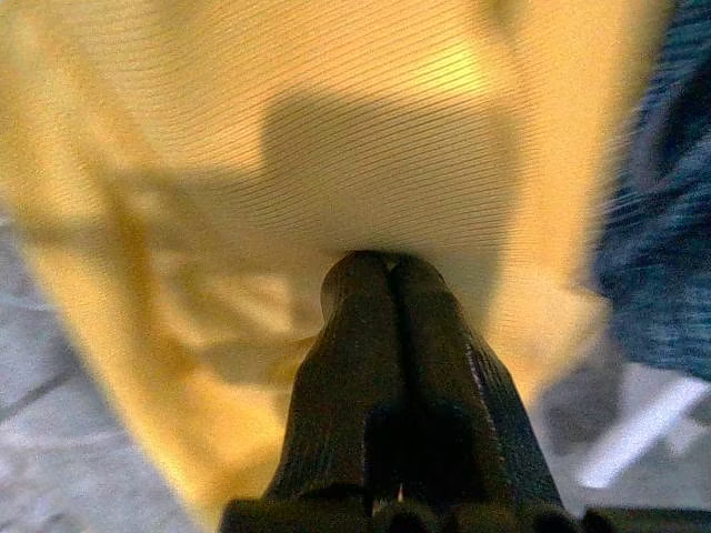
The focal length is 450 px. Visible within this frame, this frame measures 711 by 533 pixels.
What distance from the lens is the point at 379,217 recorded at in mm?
83

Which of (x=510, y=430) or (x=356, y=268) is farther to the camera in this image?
(x=356, y=268)

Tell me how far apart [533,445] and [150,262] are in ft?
0.28

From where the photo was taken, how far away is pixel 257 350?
115 mm

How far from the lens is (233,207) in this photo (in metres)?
0.09

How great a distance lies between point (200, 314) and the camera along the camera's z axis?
11.1 cm

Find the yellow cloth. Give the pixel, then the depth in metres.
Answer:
(333, 133), 0.073 metres

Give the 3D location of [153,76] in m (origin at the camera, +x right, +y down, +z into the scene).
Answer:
(-0.031, -0.028, 0.069)

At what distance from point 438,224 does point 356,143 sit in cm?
2.2

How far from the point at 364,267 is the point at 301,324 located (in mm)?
33

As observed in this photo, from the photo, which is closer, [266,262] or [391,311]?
[391,311]

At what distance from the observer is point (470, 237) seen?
86 mm

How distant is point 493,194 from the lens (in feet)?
0.26

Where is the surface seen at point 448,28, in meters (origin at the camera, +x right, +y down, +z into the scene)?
(0.013, -0.033, 0.064)

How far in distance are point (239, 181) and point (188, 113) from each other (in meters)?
0.01

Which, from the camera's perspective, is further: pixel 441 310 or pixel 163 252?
pixel 163 252

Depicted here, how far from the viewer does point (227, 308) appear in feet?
0.36

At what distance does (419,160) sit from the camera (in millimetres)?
74
